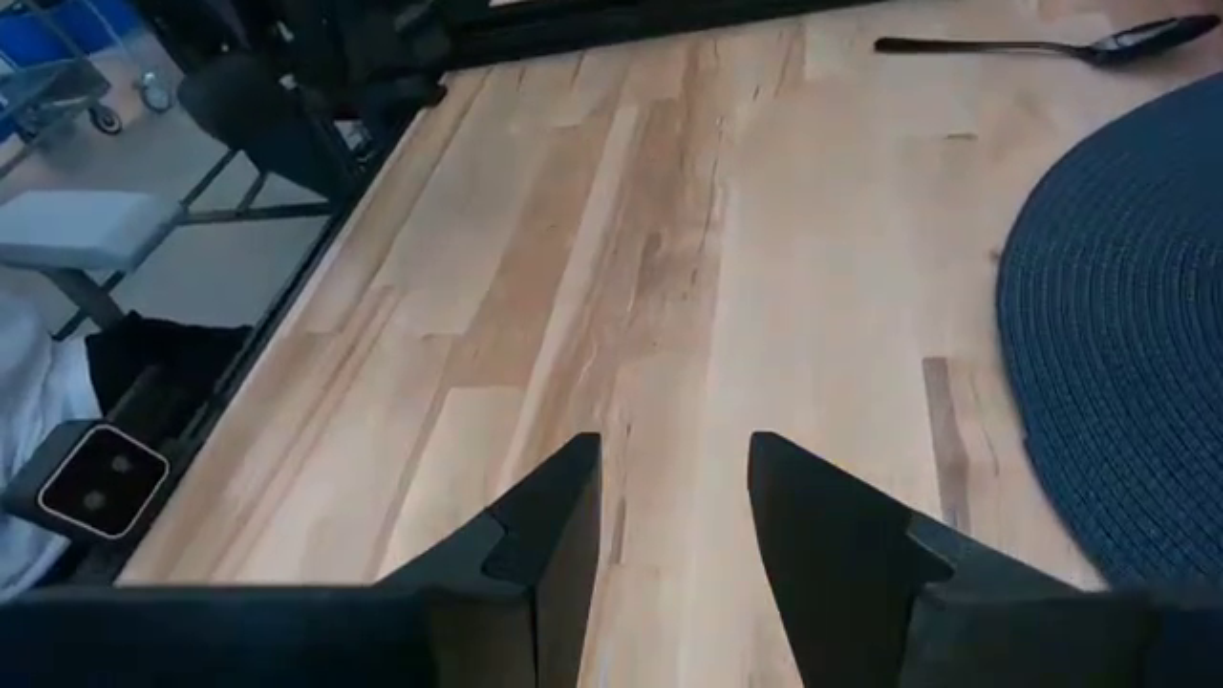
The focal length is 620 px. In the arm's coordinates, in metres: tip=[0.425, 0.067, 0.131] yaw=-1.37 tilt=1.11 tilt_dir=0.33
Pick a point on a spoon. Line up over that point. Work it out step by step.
Spoon: at (1157, 37)
Going straight down, the gripper lands at: (745, 665)
Gap right in the image: about 0.267 m
Gap up in the image: about 0.294 m
Image right, in the arm's axes = (cos(yaw), sin(yaw)) = (cos(-1.37), sin(-1.37)) = (0.199, -0.980)
Image up, in the arm's axes = (-sin(yaw), cos(yaw)) = (0.980, 0.199)
Move = gap right * image right + gap up * image up = 0.267 * (0.199, -0.980) + 0.294 * (0.980, 0.199) = (0.341, -0.203) m
Target = tip + move = (0.425, 0.067) + (0.341, -0.203) = (0.766, -0.136) m
Length of the move = sqrt(0.341^2 + (-0.203)^2) = 0.397 m
Lined up to begin with (within 0.02 m)? 0.397 >= 0.02, so no
